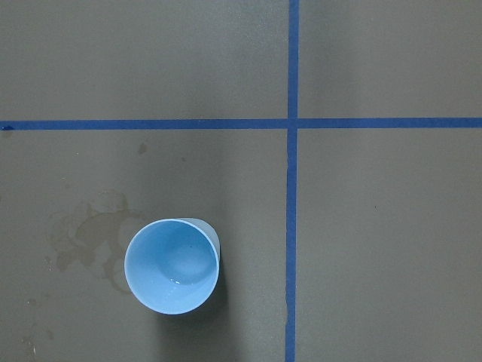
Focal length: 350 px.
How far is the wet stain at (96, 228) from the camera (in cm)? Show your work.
Actual size ~ 8.6 cm
Edge pixels: (89, 269), (104, 190)
Size in pixels = sqrt((104 - 89)**2 + (269 - 190)**2) = 80 px
Distance from the camera = focal length * actual size / size in pixels = 350 * 8.6 / 80 = 37.6 cm
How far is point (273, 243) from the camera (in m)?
0.357
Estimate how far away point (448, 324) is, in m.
0.347
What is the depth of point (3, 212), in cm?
37.7
